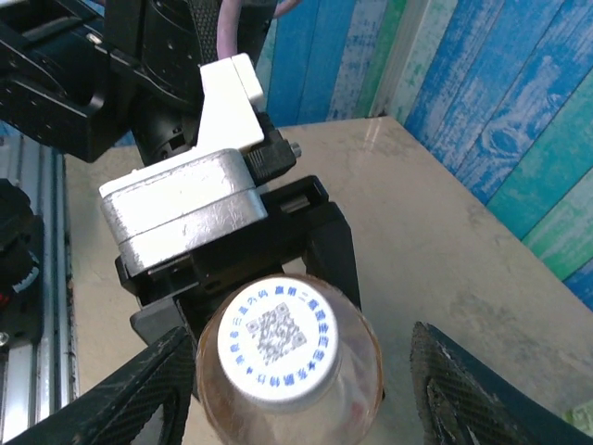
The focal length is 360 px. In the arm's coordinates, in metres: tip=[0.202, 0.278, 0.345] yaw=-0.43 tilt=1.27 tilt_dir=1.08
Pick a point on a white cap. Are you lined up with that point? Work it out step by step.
White cap: pixel (279, 338)
Where the gripper would land if lowered straight down: (302, 344)
Gap right in the image ≈ -0.008 m
Gap up in the image ≈ -0.005 m
Image right, in the arm's axes = (cos(yaw), sin(yaw)) = (cos(-0.43), sin(-0.43)) = (0.909, -0.417)
Image up, in the arm's axes = (-sin(yaw), cos(yaw)) = (0.417, 0.909)
Move = gap right × image right + gap up × image up = -0.008 × (0.909, -0.417) + (-0.005) × (0.417, 0.909) = (-0.009, -0.001) m
Goal = tip + move = (0.202, 0.278) + (-0.009, -0.001) = (0.193, 0.277) m
Length of the move = √((-0.009)² + (-0.001)²) = 0.009 m
Lined up (within 0.02 m)? 0.009 < 0.02, so yes
